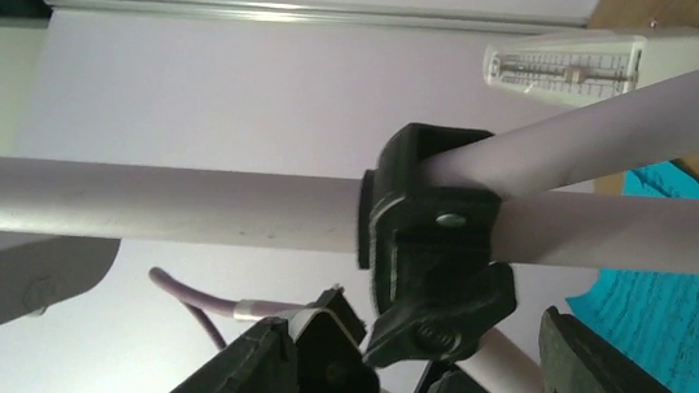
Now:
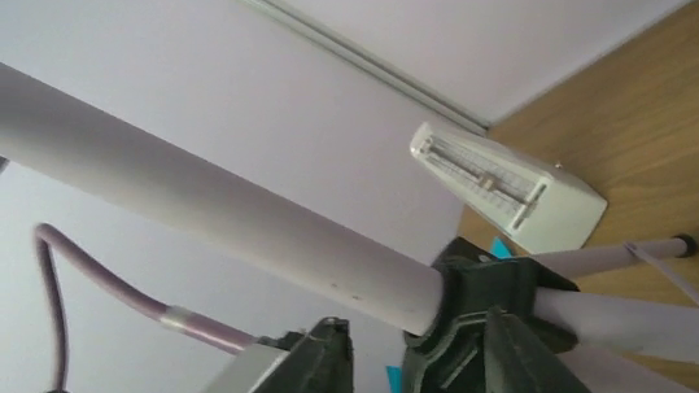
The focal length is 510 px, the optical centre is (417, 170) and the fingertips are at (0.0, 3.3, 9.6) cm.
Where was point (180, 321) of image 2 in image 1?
[247, 311]
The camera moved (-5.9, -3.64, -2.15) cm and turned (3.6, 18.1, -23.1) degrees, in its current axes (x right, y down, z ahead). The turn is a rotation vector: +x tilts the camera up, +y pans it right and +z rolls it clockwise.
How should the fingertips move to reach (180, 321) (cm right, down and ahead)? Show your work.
In image 1: (247, 311)
Lens distortion: small
Without the rotation = (247, 311) rotated by (-3.6, -18.1, 23.1) degrees = (-25, 245)
Shift in x = -25 − 180 = -205 px
Pixels from centre = -25 − 417 = -442 px
Depth = (focal length × move right − pixels from centre × move ahead) ÷ shift = (510 × (-5.9) − (-442) × (-2.15)) ÷ (-205) = (-3009 − 950.3) ÷ (-205) = -3959.3 ÷ (-205) = 19.3 cm
Right of the camera = (x − centre x) × depth ÷ focal length = (180 − 417) × 19.3 ÷ 510 = -9.0 cm
Down from the camera = (y − centre y) × depth ÷ focal length = (321 − 170) × 19.3 ÷ 510 = 5.7 cm
From the fingertips = (right, down, depth) − fingertips = (-9.0, 5.7, 19.3) − (0.0, 3.3, 9.6) = (-9.0, 2.4, 9.7) cm
If I closed now, would that point be between the fingertips? no
